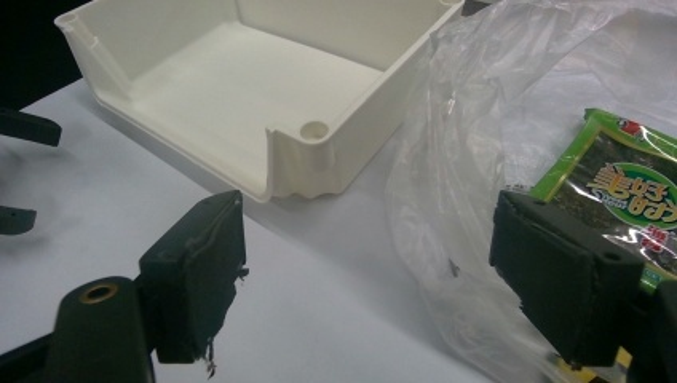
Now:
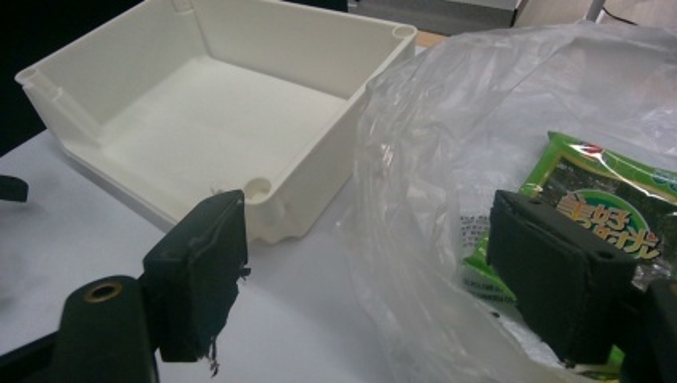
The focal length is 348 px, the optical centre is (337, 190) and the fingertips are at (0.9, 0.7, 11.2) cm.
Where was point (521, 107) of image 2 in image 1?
[556, 87]
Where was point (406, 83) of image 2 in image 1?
[469, 36]
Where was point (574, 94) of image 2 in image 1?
[615, 72]
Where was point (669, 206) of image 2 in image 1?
out of view
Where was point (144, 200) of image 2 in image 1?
[182, 149]
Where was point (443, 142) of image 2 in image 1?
[500, 98]
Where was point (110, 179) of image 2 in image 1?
[146, 129]
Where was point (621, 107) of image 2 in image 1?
[662, 88]
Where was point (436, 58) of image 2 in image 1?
[499, 14]
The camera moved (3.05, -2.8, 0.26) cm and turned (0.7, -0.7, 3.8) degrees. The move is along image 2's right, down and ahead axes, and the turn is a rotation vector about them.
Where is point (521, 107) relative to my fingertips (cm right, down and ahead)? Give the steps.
Same point in image 1: (556, 87)
Lens distortion: small
With the camera's turn undone = (556, 87) rotated by (-0.7, 0.7, -3.8) degrees = (554, 76)
Shift in x = 554 − 521 = 33 px
Pixels from centre = 554 − 337 = 217 px
Depth = (focal length × move right − pixels from centre × move ahead) / shift = (348 × 3.05 − 217 × 0.26) / 33 = (1061.4 − 56.42) / 33 = 1004.98 / 33 = 30.5 cm
Right of the camera = (x − centre x) × depth / focal length = (521 − 337) × 30.5 / 348 = 16.1 cm
Down from the camera = (y − centre y) × depth / focal length = (107 − 190) × 30.5 / 348 = -7.3 cm
Offset = (right, down, depth) − fingertips = (16.1, -7.3, 30.5) − (0.9, 0.7, 11.2) = (15.2, -8.0, 19.3) cm
Is that point where the fingertips would close? no
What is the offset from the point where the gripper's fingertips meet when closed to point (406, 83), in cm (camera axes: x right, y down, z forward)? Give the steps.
Same point in image 1: (469, 36)
Lens distortion: small
With the camera's turn undone = (469, 36) rotated by (-0.7, 0.7, -3.8) degrees = (463, 32)
Shift in x = 463 − 406 = 57 px
Pixels from centre = 463 − 337 = 126 px
Depth = (focal length × move right − pixels from centre × move ahead) / shift = (348 × 3.05 − 126 × 0.26) / 57 = (1061.4 − 32.76) / 57 = 1028.64 / 57 = 18.0 cm
Right of the camera = (x − centre x) × depth / focal length = (406 − 337) × 18.0 / 348 = 3.6 cm
Down from the camera = (y − centre y) × depth / focal length = (83 − 190) × 18.0 / 348 = -5.5 cm
Offset = (right, down, depth) − fingertips = (3.6, -5.5, 18.0) − (0.9, 0.7, 11.2) = (2.7, -6.2, 6.8) cm
Is that point where the fingertips would close? no
